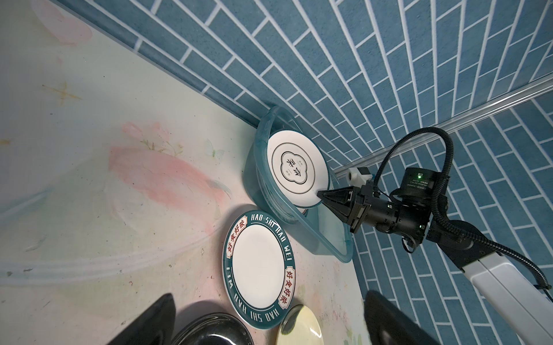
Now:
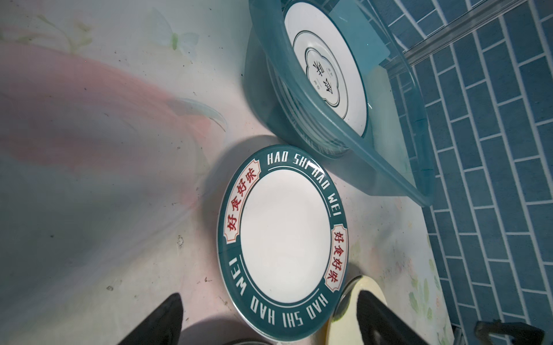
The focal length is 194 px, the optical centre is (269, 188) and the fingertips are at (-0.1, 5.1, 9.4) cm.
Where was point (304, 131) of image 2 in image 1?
[272, 206]
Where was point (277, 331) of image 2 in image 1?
[246, 318]
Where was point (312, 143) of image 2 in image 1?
[277, 213]
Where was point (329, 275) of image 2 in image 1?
[281, 298]
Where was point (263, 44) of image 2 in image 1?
[255, 159]
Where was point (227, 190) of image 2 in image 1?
[230, 229]
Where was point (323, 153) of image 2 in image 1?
[283, 220]
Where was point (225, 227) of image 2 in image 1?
[226, 248]
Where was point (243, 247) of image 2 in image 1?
[233, 263]
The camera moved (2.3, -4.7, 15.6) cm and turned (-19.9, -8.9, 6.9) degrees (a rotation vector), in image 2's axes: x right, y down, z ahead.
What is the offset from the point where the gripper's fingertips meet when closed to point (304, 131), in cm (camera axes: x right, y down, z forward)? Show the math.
Same point in image 1: (272, 206)
Lens distortion: small
With the camera's turn undone = (272, 206) rotated by (19.9, 8.9, -6.9) degrees = (301, 135)
Shift in y = 135 - 131 = 4 px, too small to triangulate
Depth ≈ 22.1 cm
Right of the camera ≈ 4.1 cm
Down from the camera ≈ -6.0 cm
From the fingertips = (right, down, depth) - fingertips = (4.1, -6.0, 22.1) - (-0.1, 5.1, 9.4) = (4.2, -11.1, 12.7) cm
Between the fingers? no
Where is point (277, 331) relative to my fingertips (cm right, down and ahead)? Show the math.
Same point in image 1: (246, 318)
Lens distortion: small
With the camera's turn undone = (246, 318) rotated by (19.9, 8.9, -6.9) degrees = (287, 236)
Shift in y = 236 - 331 = -95 px
Pixels from centre = 236 - 188 = 48 px
Depth = (focal length * move down - pixels from centre * move ahead) / shift = (194 * (-4.7) - 48 * 15.6) / (-95) = (-911.8 - 748.8) / (-95) = -1660.6 / (-95) = 17.5 cm
Right of the camera ≈ 0.7 cm
Down from the camera ≈ 12.1 cm
From the fingertips = (right, down, depth) - fingertips = (0.7, 12.1, 17.5) - (-0.1, 5.1, 9.4) = (0.8, 7.0, 8.1) cm
Between the fingers? no
